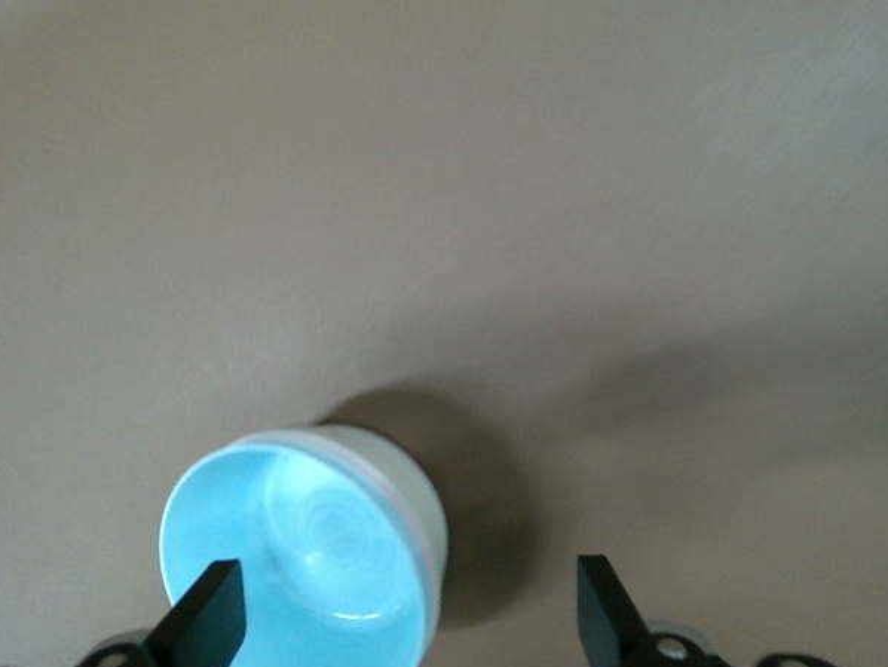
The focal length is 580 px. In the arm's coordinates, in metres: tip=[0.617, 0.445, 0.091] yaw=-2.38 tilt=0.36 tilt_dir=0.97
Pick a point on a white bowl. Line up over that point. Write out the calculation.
White bowl: at (419, 504)
Where the gripper would land: (495, 459)
Offset right in the image ~ -0.023 m
Offset up in the image ~ -0.010 m
Image right, in the arm's axes = (cos(yaw), sin(yaw)) = (cos(-2.38), sin(-2.38)) = (-0.724, -0.690)
Image up, in the arm's axes = (-sin(yaw), cos(yaw)) = (0.690, -0.724)
Move = offset right * image right + offset up * image up = -0.023 * (-0.724, -0.690) + (-0.010) * (0.690, -0.724) = (0.010, 0.023) m
New position = tip + move = (0.617, 0.445) + (0.010, 0.023) = (0.627, 0.468) m
Length of the move = sqrt(0.010**2 + 0.023**2) = 0.025 m
Lined up before moving (within 0.02 m)? 0.025 >= 0.02, so no
